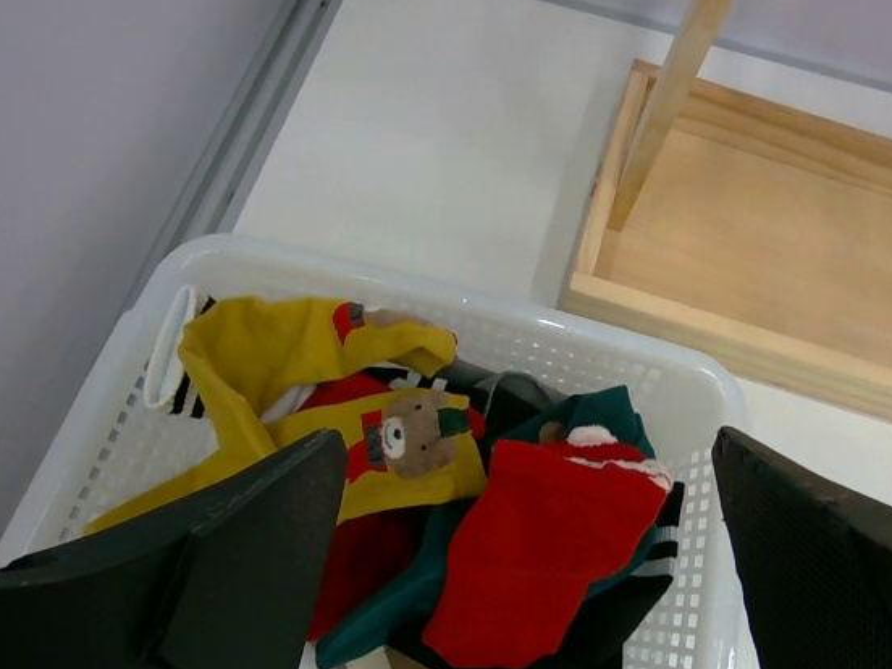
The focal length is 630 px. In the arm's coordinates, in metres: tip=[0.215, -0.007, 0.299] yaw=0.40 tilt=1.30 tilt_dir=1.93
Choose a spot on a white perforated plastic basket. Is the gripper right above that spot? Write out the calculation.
White perforated plastic basket: pixel (113, 450)
Where the gripper would land: (482, 540)
Offset right in the picture ≈ -0.195 m
Offset up in the picture ≈ 0.050 m
Picture right, in the arm's axes = (cos(yaw), sin(yaw)) = (cos(0.40), sin(0.40)) = (0.921, 0.389)
Picture up, in the arm's axes = (-sin(yaw), cos(yaw)) = (-0.389, 0.921)
Move = offset right × picture right + offset up × picture up = -0.195 × (0.921, 0.389) + 0.050 × (-0.389, 0.921) = (-0.199, -0.030) m
New position = tip + move = (0.215, -0.007) + (-0.199, -0.030) = (0.016, -0.037) m
Distance to move = √((-0.199)² + (-0.030)²) = 0.201 m
Lined up (within 0.02 m)? 0.201 ≥ 0.02, so no
